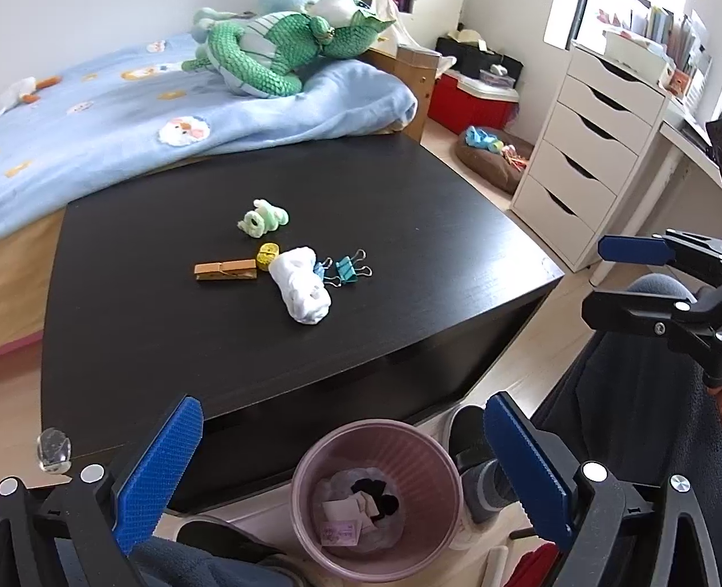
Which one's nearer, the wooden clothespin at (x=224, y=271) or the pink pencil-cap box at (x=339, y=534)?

The wooden clothespin sits closer.

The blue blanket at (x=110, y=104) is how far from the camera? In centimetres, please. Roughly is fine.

Estimated at 60cm.

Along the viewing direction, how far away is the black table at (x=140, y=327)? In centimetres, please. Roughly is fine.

Close to 27cm.

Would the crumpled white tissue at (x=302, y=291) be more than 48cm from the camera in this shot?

No.

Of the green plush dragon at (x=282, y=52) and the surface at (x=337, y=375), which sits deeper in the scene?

That's the green plush dragon at (x=282, y=52).

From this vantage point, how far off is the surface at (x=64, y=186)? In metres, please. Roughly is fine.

About 0.37m.

